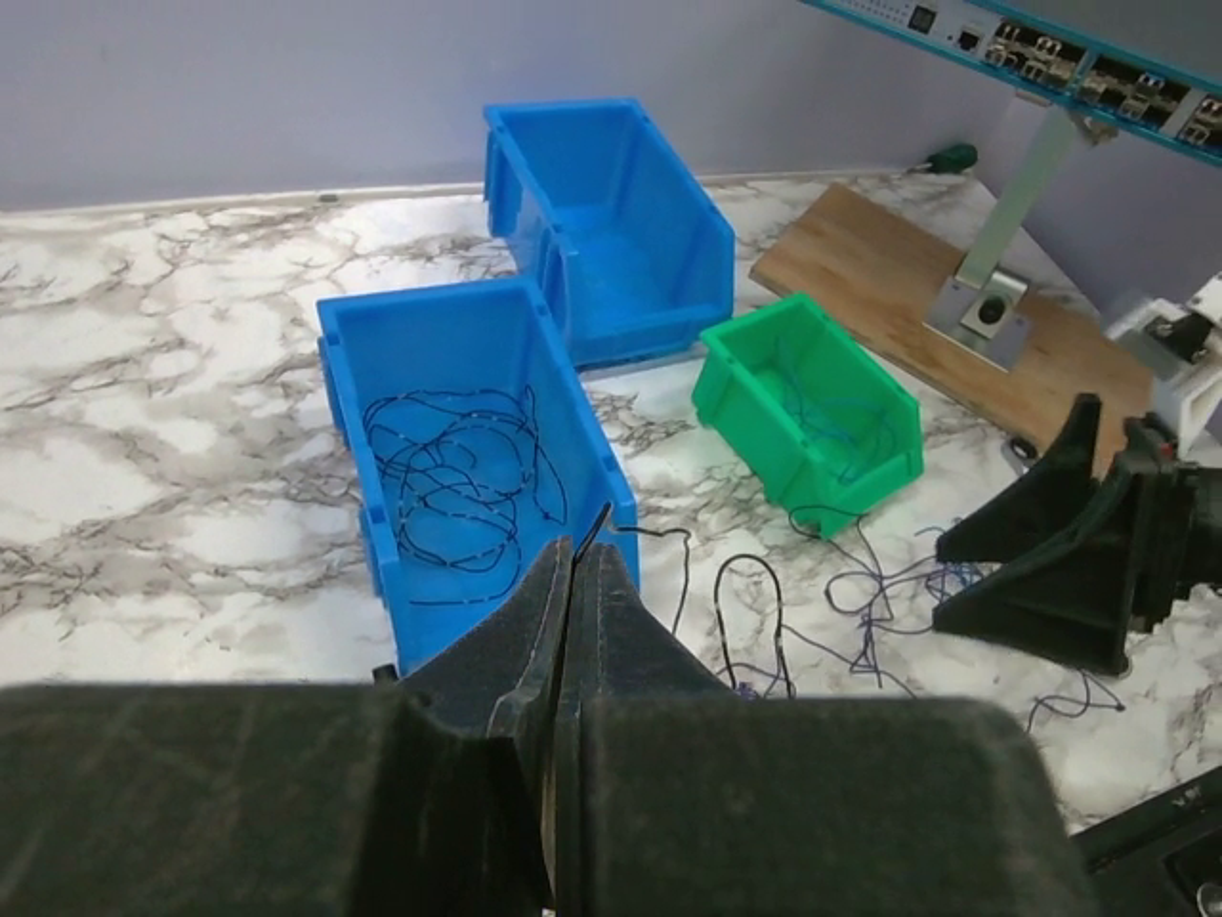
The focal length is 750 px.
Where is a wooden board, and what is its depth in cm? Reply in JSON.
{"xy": [863, 262], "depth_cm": 80.0}
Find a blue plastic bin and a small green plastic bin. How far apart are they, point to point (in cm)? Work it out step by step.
Blue plastic bin: pixel (604, 218), depth: about 77.1 cm
Small green plastic bin: pixel (816, 419), depth: about 66.4 cm
Difference in the image plane: about 28.6 cm
Depth difference = 77.1 - 66.4 = 10.7 cm
Total distance = sqrt(difference in the image plane^2 + depth difference^2) = sqrt(28.6^2 + 10.7^2) = 30.5 cm
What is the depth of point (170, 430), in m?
0.541
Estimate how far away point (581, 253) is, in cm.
73.6
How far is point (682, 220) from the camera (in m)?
0.670
